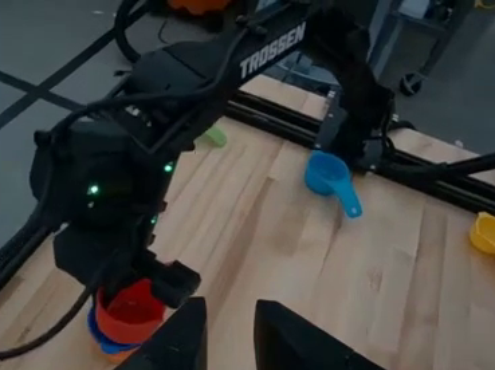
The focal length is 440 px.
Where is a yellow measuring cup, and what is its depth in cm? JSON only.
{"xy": [491, 235], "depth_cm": 72.7}
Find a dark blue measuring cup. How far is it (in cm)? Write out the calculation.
Pixel: (326, 172)
Opposite edges: (308, 162), (357, 197)
Size in the image = √((357 - 308)² + (197 - 162)²) = 60 px
True size ≈ 10.6 cm
Depth = focal length · true size / size in the image = 440 · 10.6 / 60 = 77.7 cm
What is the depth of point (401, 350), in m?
0.605
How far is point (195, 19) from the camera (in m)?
2.844
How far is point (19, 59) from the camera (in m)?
2.346
